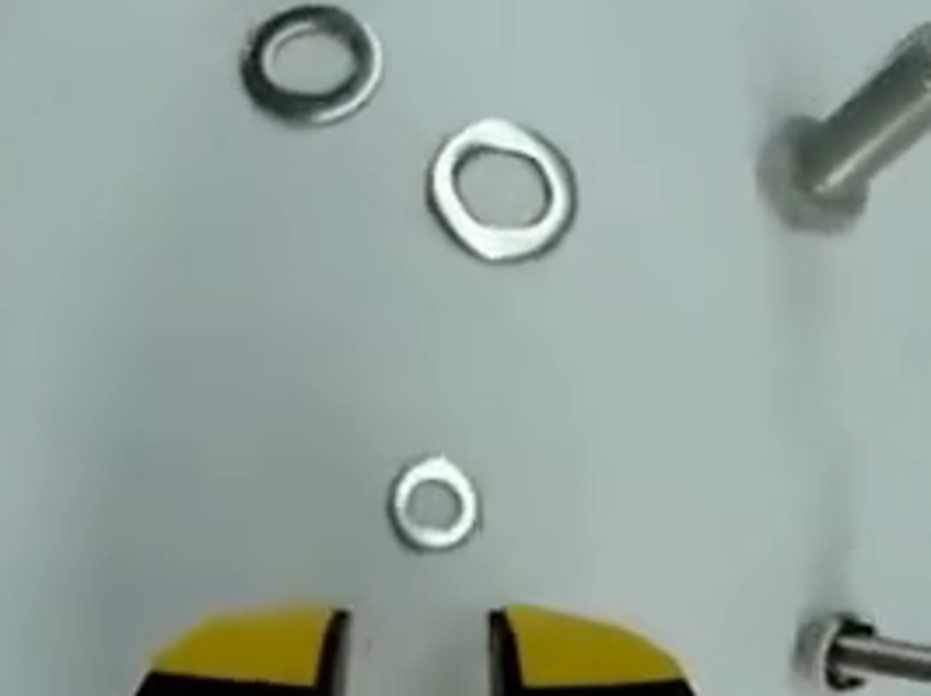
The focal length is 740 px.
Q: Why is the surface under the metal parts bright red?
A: The surface isn't red; it is a pale grey-white.
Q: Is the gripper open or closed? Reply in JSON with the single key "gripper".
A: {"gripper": "open"}
Q: What does the small washer at (435, 505) measure across?
A: That'd be about 0.7 in.
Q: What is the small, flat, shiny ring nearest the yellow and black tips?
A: A metal washer
